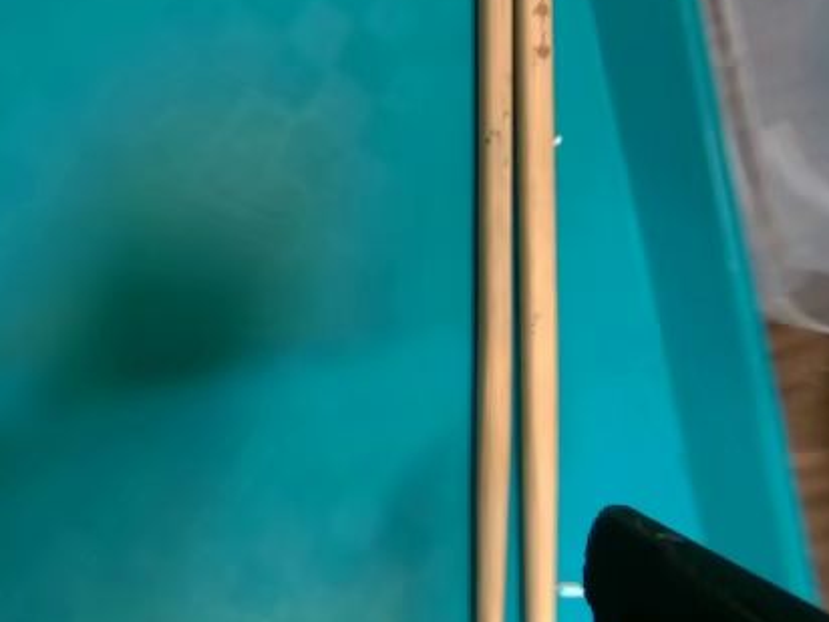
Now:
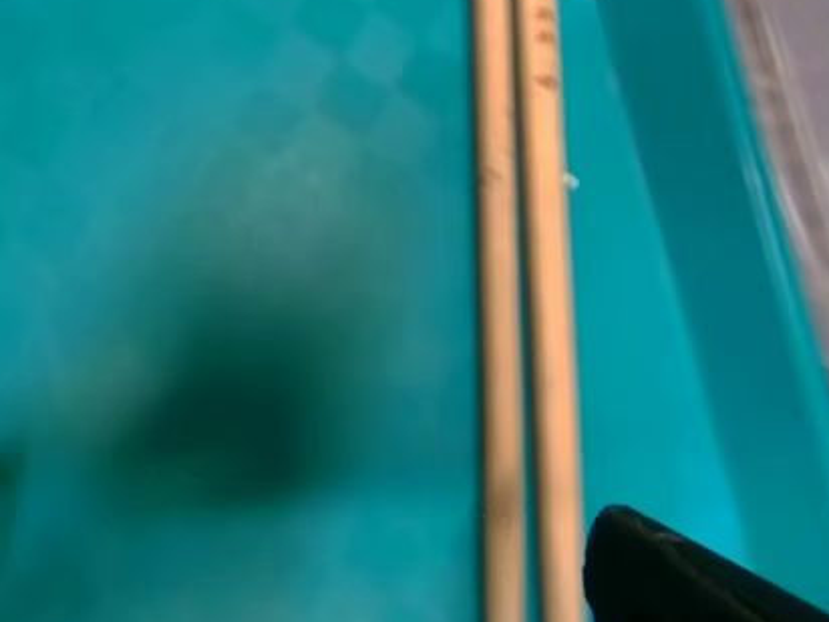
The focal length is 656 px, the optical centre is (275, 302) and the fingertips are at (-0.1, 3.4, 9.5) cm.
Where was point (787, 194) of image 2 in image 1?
[735, 155]
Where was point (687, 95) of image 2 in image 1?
[660, 68]
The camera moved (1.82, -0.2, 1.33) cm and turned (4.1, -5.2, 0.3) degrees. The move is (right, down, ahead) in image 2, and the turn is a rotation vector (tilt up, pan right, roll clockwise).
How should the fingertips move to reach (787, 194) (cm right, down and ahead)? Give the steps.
Match in image 1: (735, 155)
Lens distortion: small
Corrected for the turn = (735, 155) rotated by (-4.1, 5.2, -0.3) degrees = (822, 192)
Disparity in x = 822 - 787 = 35 px
Pixels from centre = 822 - 275 = 547 px
Depth = (focal length × move right - pixels from centre × move ahead) / disparity = (656 × 1.82 - 547 × 1.33) / 35 = (1193.92 - 727.51) / 35 = 466.41 / 35 = 13.3 cm
Right of the camera ≈ 10.6 cm
Down from the camera ≈ -2.2 cm
From the fingertips = (right, down, depth) - fingertips = (10.6, -2.2, 13.3) - (-0.1, 3.4, 9.5) = (10.7, -5.6, 3.8) cm
If I closed now, would that point be between the fingertips? no
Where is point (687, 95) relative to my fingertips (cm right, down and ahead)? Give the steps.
Match in image 1: (660, 68)
Lens distortion: small
Corrected for the turn = (660, 68) rotated by (-4.1, 5.2, -0.3) degrees = (733, 105)
Disparity in x = 733 - 687 = 46 px
Pixels from centre = 733 - 275 = 458 px
Depth = (focal length × move right - pixels from centre × move ahead) / disparity = (656 × 1.82 - 458 × 1.33) / 46 = (1193.92 - 609.14) / 46 = 584.78 / 46 = 12.7 cm
Right of the camera = (x - centre x) × depth / focal length = (687 - 275) × 12.7 / 656 = 8.0 cm
Down from the camera = (y - centre y) × depth / focal length = (95 - 302) × 12.7 / 656 = -4.0 cm
From the fingertips = (right, down, depth) - fingertips = (8.0, -4.0, 12.7) - (-0.1, 3.4, 9.5) = (8.1, -7.4, 3.2) cm
If I closed now, would that point be between the fingertips? no
